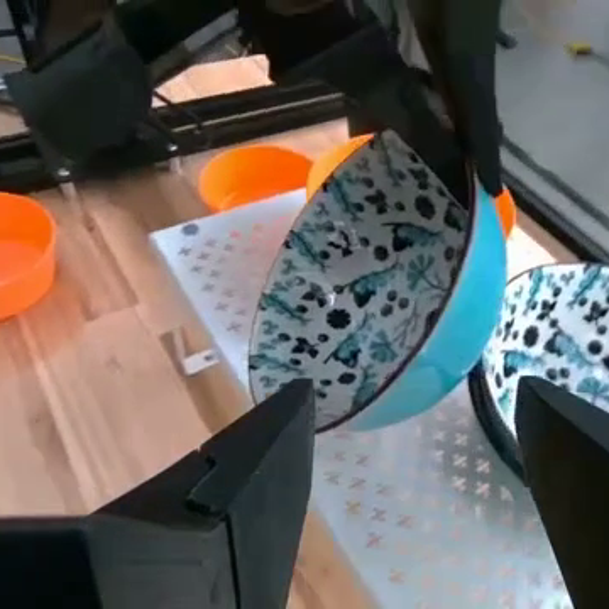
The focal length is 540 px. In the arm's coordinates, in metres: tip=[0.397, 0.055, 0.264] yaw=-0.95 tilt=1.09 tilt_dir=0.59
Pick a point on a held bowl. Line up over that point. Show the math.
Held bowl: at (378, 290)
Where the gripper would land: (374, 591)
Error right in the image ≈ -0.003 m
Error up in the image ≈ 0.102 m
Image right, in the arm's axes = (cos(yaw), sin(yaw)) = (cos(-0.95), sin(-0.95)) = (0.582, -0.813)
Image up, in the arm's axes = (-sin(yaw), cos(yaw)) = (0.813, 0.582)
Move = error right × image right + error up × image up = -0.003 × (0.582, -0.813) + 0.102 × (0.813, 0.582) = (0.081, 0.062) m
New position = tip + move = (0.397, 0.055) + (0.081, 0.062) = (0.478, 0.117) m
Length of the move = √(0.081² + 0.062²) = 0.102 m
Already lined up (within 0.02 m)? 0.102 ≥ 0.02, so no
